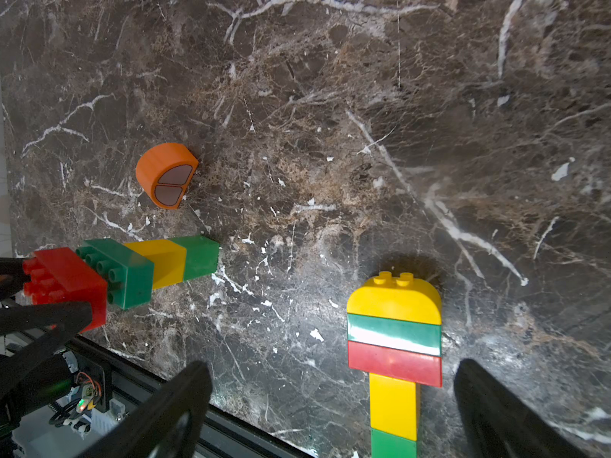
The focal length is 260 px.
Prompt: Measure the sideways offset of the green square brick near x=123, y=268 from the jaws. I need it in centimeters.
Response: left 15.2 centimeters

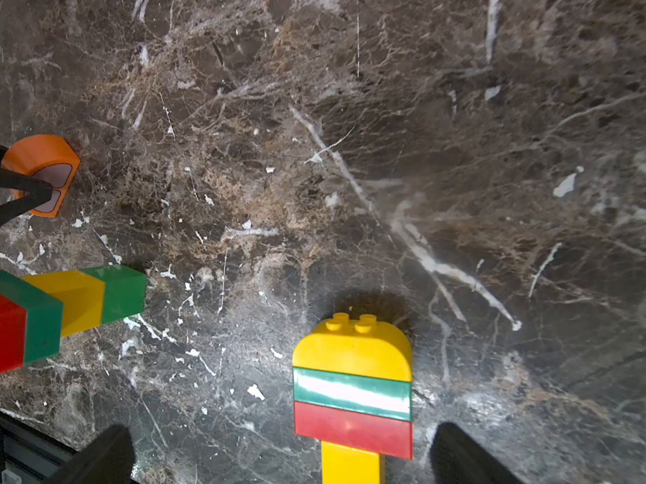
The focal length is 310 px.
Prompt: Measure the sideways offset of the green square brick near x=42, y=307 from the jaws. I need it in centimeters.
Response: left 13.7 centimeters

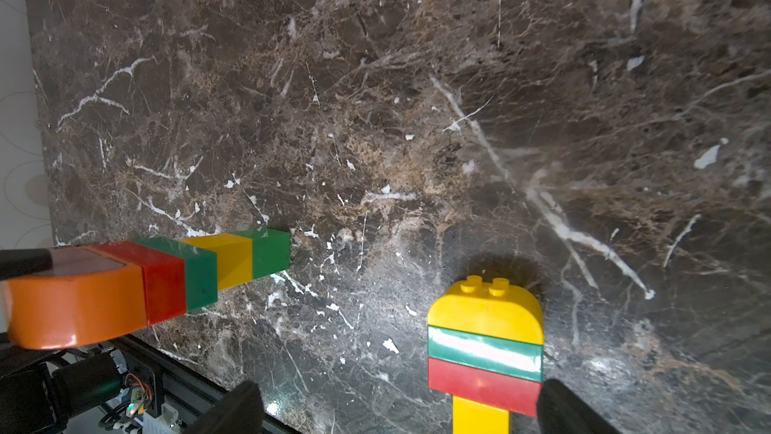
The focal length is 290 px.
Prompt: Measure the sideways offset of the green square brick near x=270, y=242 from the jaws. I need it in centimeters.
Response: left 11.0 centimeters

